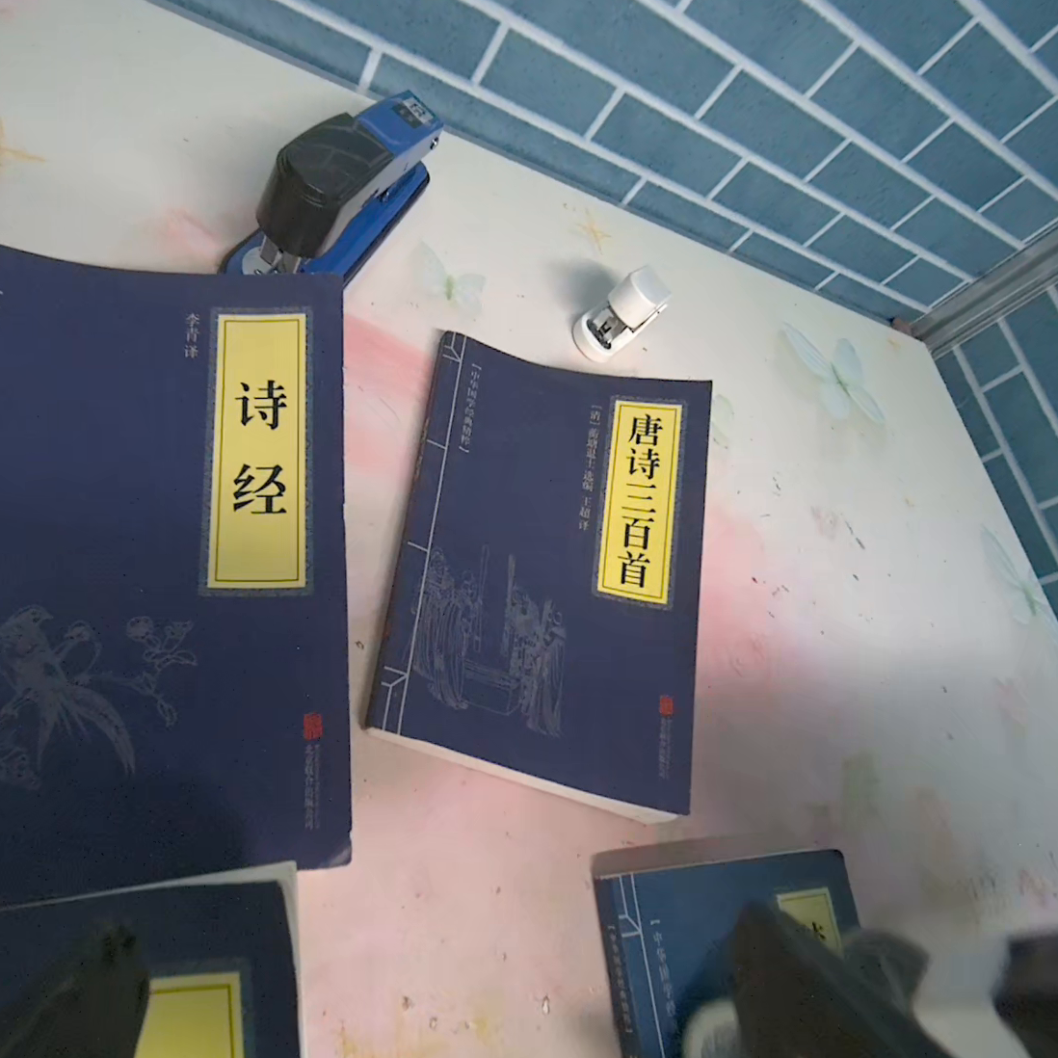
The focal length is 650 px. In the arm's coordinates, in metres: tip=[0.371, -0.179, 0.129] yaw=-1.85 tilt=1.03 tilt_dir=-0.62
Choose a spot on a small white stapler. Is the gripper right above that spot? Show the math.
Small white stapler: pixel (622, 309)
Where the gripper would land: (242, 917)
Error right in the image ≈ 0.150 m
Error up in the image ≈ 0.260 m
Image right, in the arm's axes = (cos(yaw), sin(yaw)) = (cos(-1.85), sin(-1.85)) = (-0.276, -0.961)
Image up, in the arm's axes = (-sin(yaw), cos(yaw)) = (0.961, -0.276)
Move = error right × image right + error up × image up = 0.150 × (-0.276, -0.961) + 0.260 × (0.961, -0.276) = (0.208, -0.216) m
Target = tip + move = (0.371, -0.179) + (0.208, -0.216) = (0.579, -0.395) m
Distance to move = √(0.208² + (-0.216)²) = 0.300 m
Lined up (within 0.02 m)? 0.300 ≥ 0.02, so no
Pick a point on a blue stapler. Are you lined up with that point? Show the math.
Blue stapler: pixel (343, 189)
Where the gripper would land: (242, 917)
Error right in the image ≈ -0.010 m, ignoring height (the point only appears right of the landing spot because of the viewpoint)
Error up in the image ≈ 0.212 m
Image right, in the arm's axes = (cos(yaw), sin(yaw)) = (cos(-1.85), sin(-1.85)) = (-0.276, -0.961)
Image up, in the arm's axes = (-sin(yaw), cos(yaw)) = (0.961, -0.276)
Move = error right × image right + error up × image up = -0.010 × (-0.276, -0.961) + 0.212 × (0.961, -0.276) = (0.206, -0.049) m
Target = tip + move = (0.371, -0.179) + (0.206, -0.049) = (0.577, -0.228) m
Distance to move = √(0.206² + (-0.049)²) = 0.212 m
Lined up (within 0.02 m)? 0.212 ≥ 0.02, so no
